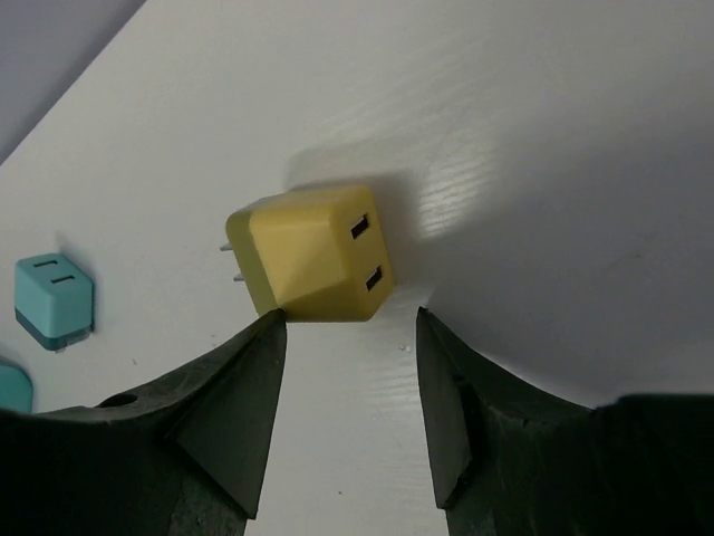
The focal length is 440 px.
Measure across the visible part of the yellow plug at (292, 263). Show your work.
True size ≈ 4.8 cm
Endpoints: (242, 277), (383, 241)
Apparent size = sqrt((383 - 242)^2 + (277 - 241)^2) = 146 px
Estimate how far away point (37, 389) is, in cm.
35.6
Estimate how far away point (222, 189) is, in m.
0.18
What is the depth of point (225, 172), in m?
0.18
